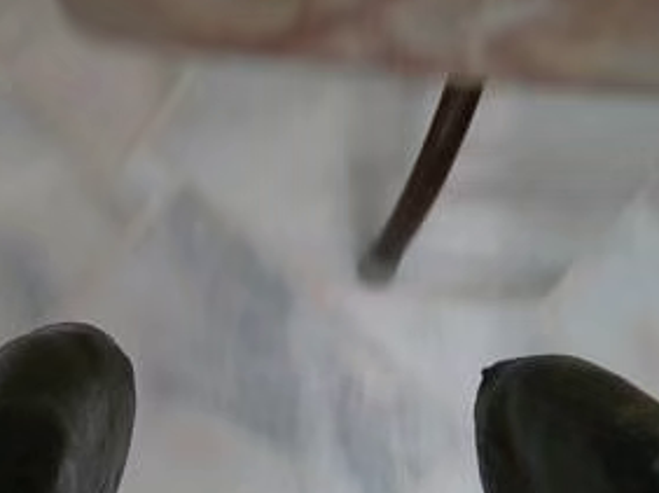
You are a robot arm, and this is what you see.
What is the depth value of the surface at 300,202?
roughly 0.690 metres

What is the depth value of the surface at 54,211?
roughly 0.668 metres

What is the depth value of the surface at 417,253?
roughly 0.692 metres

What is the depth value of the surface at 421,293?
roughly 0.687 metres

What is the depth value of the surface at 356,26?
roughly 0.398 metres

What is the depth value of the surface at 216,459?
roughly 0.649 metres

